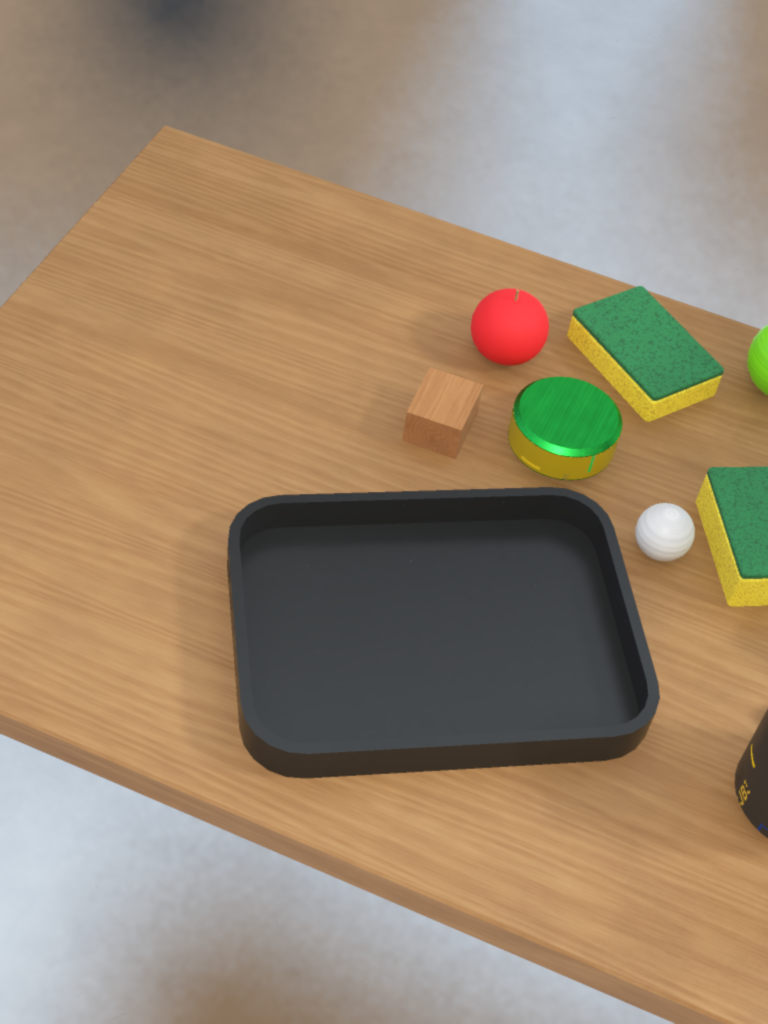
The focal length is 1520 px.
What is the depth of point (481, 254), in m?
1.330
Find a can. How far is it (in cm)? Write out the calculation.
Pixel: (564, 428)
Endpoints: (512, 411), (616, 445)
Size in the image = sqrt((616 - 512)^2 + (445 - 411)^2) = 109 px
True size: about 8.3 cm
Depth = focal length * true size / size in the image = 1520 * 8.3 / 109 = 115.7 cm
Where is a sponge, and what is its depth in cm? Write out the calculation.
Pixel: (644, 353)
Endpoints: (594, 302), (693, 403)
Size in the image = sqrt((693 - 594)^2 + (403 - 302)^2) = 141 px
True size: about 11.8 cm
Depth = focal length * true size / size in the image = 1520 * 11.8 / 141 = 127.2 cm
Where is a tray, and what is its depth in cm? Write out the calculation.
Pixel: (434, 632)
Endpoints: (233, 640), (639, 616)
Size in the image = sqrt((639 - 233)^2 + (640 - 616)^2) = 407 px
True size: about 28.0 cm
Depth = focal length * true size / size in the image = 1520 * 28.0 / 407 = 104.6 cm
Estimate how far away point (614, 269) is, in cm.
245.4
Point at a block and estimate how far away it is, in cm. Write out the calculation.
Pixel: (442, 412)
Endpoints: (430, 449), (454, 375)
Size in the image = sqrt((454 - 430)^2 + (449 - 375)^2) = 78 px
True size: about 6.2 cm
Depth = focal length * true size / size in the image = 1520 * 6.2 / 78 = 120.8 cm
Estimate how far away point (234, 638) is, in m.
1.016
